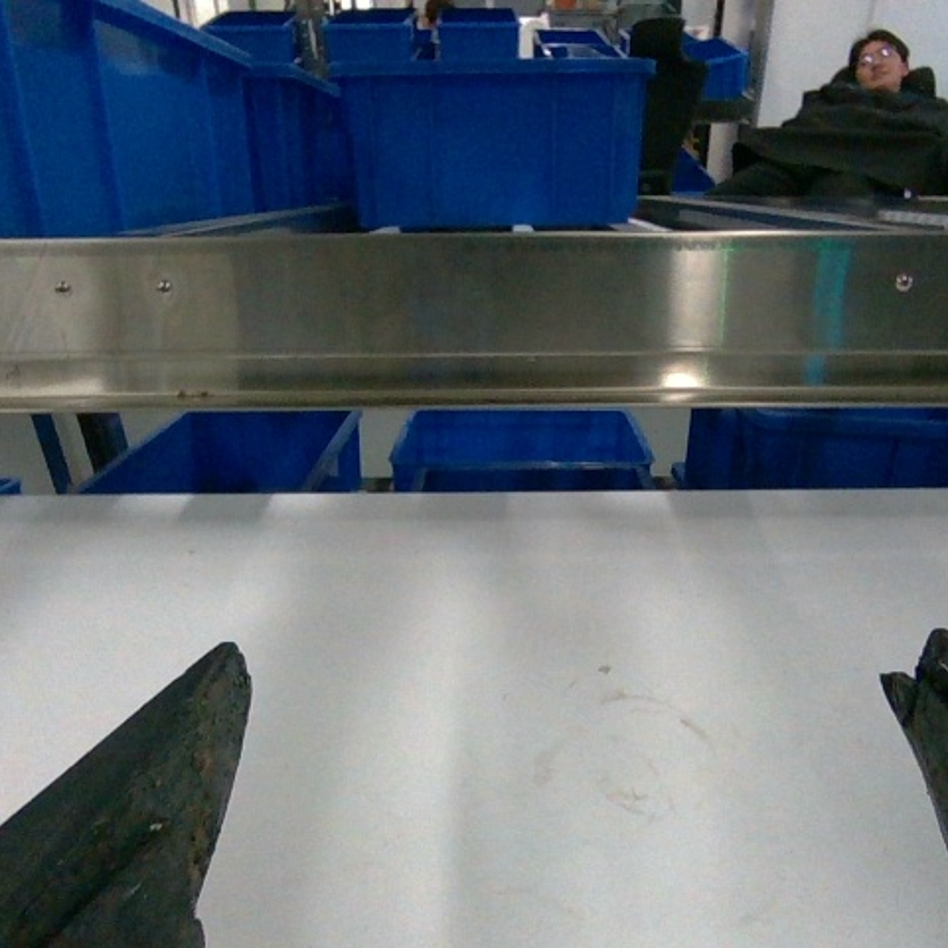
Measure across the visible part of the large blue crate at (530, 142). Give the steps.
Real size ≈ 31.5 cm
Opposite edges: (351, 146), (637, 141)
Size in the image = √((637 - 351)² + (146 - 141)²) = 286 px
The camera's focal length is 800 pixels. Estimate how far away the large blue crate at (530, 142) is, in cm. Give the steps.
Depth = focal length · real size / size in the image = 800 · 31.5 / 286 = 88.1 cm
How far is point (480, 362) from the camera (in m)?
0.46
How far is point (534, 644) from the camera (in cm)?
41.5
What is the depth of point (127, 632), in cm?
42.5
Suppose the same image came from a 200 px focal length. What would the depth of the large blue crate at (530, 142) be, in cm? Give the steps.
Depth = focal length · real size / size in the image = 200 · 31.5 / 286 = 22.0 cm
